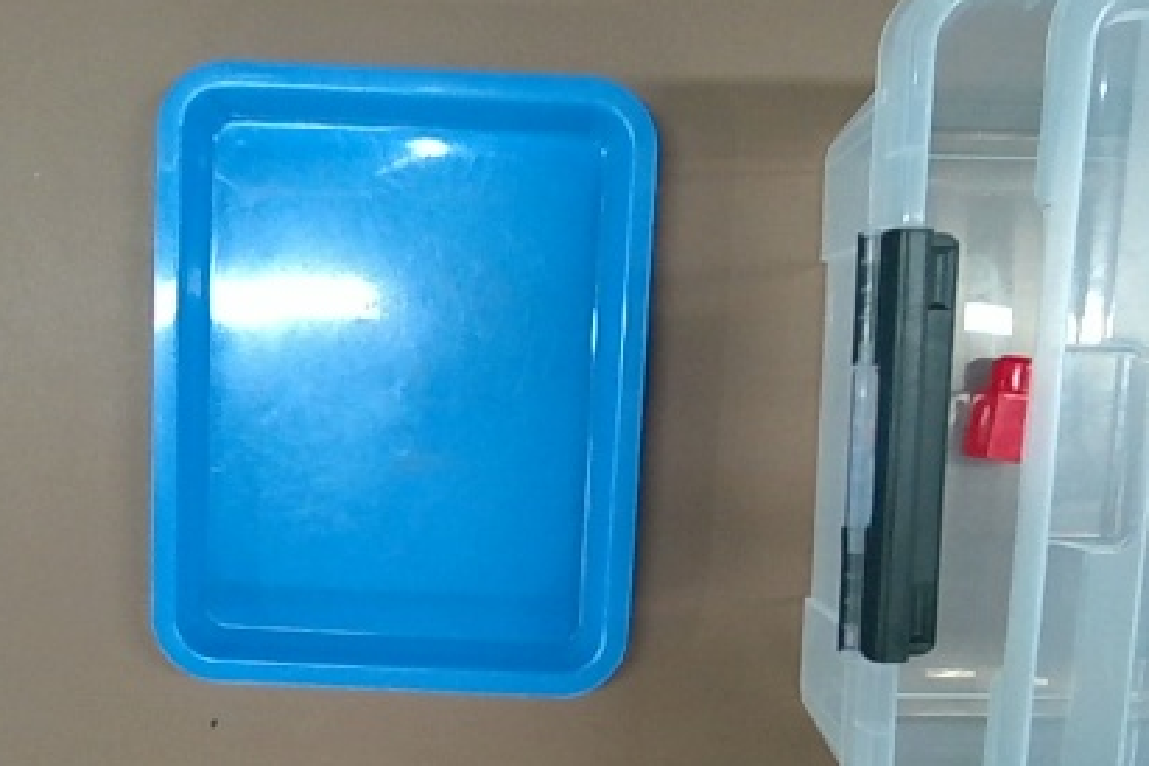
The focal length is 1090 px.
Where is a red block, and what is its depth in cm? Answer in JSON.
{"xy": [1002, 406], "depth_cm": 57.8}
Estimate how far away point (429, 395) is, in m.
0.611
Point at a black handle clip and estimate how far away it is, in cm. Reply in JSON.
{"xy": [904, 443], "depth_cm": 44.0}
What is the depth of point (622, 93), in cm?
56.4
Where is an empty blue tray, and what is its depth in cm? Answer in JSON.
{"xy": [185, 398], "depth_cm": 59.5}
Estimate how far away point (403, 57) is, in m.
0.587
